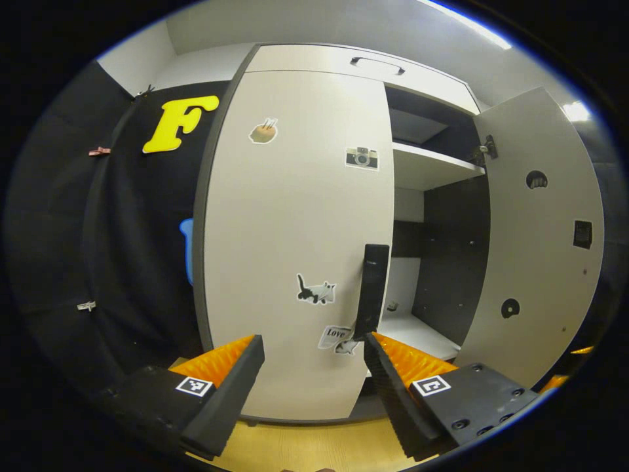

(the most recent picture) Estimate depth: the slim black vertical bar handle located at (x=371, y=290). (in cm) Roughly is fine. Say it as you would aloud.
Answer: twenty-three centimetres
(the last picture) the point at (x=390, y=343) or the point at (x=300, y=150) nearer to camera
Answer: the point at (x=390, y=343)
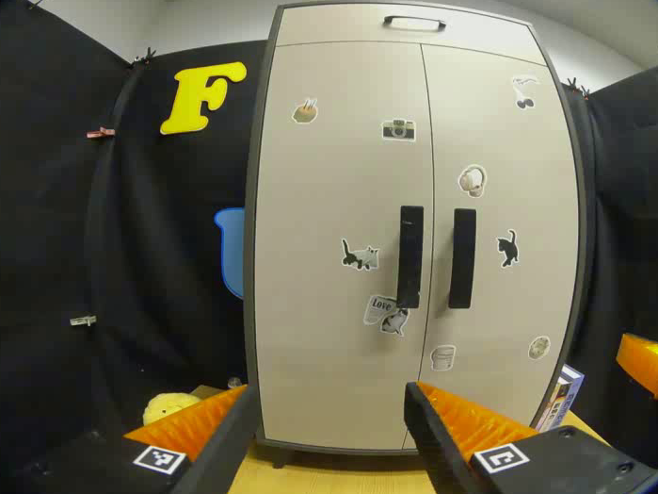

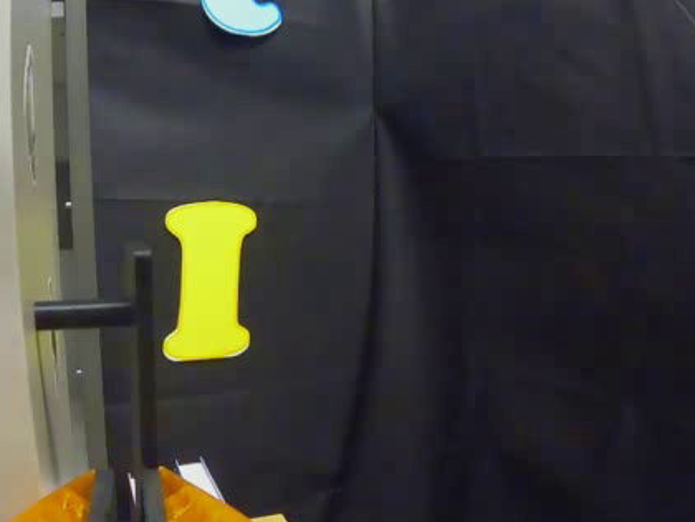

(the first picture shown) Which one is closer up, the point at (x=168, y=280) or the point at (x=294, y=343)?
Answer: the point at (x=294, y=343)
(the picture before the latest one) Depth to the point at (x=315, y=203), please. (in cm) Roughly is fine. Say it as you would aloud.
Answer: forty-one centimetres
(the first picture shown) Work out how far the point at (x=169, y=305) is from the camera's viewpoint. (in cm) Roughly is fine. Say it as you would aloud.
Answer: sixty-one centimetres
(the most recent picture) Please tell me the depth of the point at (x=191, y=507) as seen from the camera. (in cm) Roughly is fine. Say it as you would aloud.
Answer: eleven centimetres
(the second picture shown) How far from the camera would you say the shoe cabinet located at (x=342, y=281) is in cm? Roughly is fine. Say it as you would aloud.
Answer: forty-one centimetres
